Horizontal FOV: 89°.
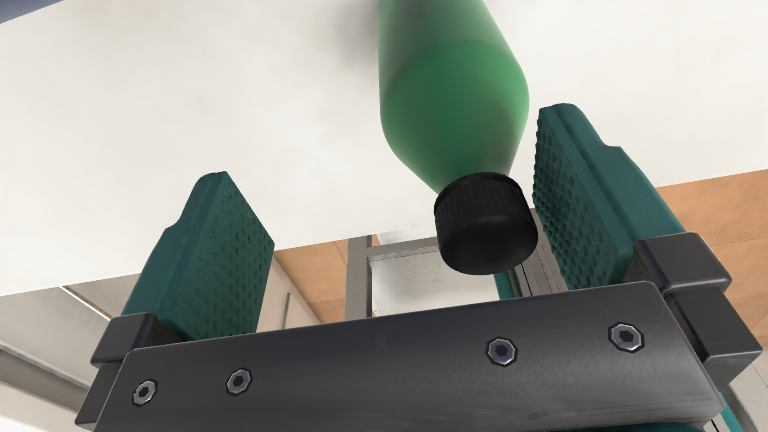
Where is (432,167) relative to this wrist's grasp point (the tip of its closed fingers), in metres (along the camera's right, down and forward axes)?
(0.015, -0.006, 0.001)

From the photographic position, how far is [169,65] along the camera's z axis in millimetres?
256

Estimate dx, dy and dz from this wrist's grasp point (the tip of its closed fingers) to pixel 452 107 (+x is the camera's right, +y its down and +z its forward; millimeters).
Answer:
(22, -26, -1)

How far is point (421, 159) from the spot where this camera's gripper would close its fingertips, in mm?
17

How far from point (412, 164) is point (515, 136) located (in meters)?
0.037

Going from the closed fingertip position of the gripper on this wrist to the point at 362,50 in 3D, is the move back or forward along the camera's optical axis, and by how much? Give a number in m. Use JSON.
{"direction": "forward", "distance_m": 0.121}

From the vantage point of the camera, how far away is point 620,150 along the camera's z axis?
0.092 m

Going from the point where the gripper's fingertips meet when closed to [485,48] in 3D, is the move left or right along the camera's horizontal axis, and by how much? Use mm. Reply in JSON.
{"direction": "right", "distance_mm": 35}

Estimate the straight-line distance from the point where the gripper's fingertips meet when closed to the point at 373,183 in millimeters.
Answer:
204

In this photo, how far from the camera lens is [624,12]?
0.239 metres

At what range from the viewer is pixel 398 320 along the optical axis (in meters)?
0.067

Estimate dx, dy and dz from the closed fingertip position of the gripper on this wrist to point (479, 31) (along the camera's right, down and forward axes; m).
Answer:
(0.035, -0.058, 0.015)

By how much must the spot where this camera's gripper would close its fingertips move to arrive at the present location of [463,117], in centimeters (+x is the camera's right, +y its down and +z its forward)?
(2.5, -2.2, -0.3)

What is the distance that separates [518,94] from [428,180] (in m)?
0.045

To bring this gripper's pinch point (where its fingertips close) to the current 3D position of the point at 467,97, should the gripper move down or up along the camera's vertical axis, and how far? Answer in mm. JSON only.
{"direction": "up", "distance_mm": 29}

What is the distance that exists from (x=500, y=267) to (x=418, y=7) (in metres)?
0.117

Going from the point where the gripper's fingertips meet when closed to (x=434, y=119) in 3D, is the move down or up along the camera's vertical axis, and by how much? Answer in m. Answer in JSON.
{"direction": "up", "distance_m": 0.022}

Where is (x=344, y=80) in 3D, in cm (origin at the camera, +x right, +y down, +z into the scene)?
(-2.7, -9.1, 26.6)

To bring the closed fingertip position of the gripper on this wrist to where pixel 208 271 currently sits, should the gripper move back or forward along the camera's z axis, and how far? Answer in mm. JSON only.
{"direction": "back", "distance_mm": 25}

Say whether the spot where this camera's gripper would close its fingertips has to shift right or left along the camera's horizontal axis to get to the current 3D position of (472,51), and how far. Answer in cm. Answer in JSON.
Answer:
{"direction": "right", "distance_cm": 3.0}
